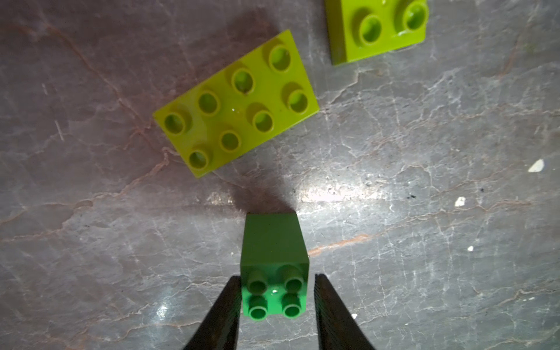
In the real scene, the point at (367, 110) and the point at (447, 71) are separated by 43 mm, point to point.
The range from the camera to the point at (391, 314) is 165 mm.
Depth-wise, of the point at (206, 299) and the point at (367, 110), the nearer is the point at (367, 110).
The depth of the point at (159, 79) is 93 mm.
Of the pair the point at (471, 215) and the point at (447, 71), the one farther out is the point at (471, 215).
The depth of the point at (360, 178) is 119 mm.
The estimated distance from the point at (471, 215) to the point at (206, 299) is 195 mm.
